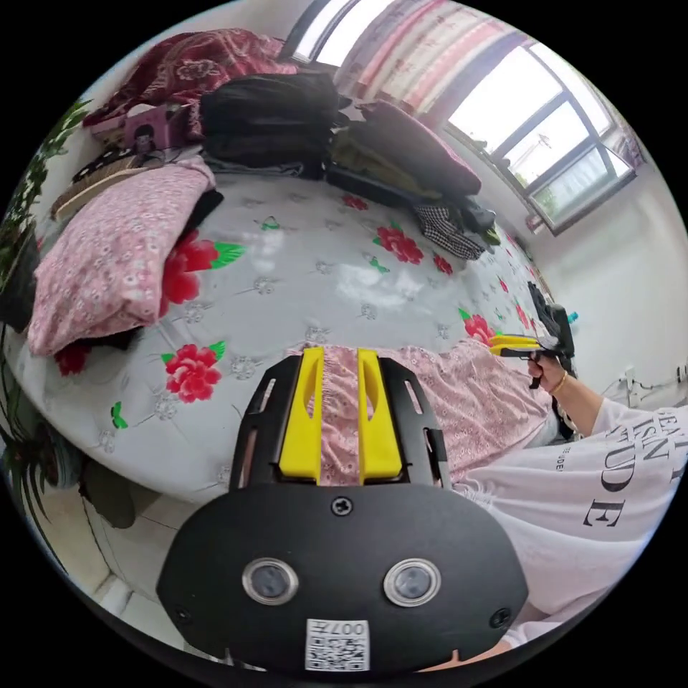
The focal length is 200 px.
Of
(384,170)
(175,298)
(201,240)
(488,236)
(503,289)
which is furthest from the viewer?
(503,289)

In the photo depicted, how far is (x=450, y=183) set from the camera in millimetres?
392

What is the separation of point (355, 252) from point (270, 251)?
6.91 inches

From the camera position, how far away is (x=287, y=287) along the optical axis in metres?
0.308

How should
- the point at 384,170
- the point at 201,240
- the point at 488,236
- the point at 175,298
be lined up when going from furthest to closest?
the point at 488,236, the point at 384,170, the point at 201,240, the point at 175,298

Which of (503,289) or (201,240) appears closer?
(201,240)

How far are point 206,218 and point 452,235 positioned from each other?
0.674 m

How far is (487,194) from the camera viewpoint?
118.0 cm

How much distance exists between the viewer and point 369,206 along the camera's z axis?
495mm

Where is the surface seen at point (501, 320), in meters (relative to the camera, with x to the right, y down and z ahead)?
(0.555, -0.103, 0.591)

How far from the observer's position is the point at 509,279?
0.817 meters

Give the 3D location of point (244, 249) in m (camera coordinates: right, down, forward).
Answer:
(-0.178, -0.175, 0.298)

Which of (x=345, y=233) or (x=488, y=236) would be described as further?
(x=488, y=236)

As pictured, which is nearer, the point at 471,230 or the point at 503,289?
the point at 471,230

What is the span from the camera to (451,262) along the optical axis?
561 mm

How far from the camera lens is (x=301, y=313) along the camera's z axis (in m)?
0.304

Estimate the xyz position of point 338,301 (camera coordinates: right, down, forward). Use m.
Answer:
(-0.014, -0.083, 0.339)

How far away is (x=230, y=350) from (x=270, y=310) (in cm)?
8.3

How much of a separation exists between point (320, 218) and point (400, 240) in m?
0.221

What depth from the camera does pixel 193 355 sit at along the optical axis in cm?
22.1

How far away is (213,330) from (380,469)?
27.5 centimetres

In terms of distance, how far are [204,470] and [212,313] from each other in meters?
0.210

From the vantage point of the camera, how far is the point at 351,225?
16.87 inches
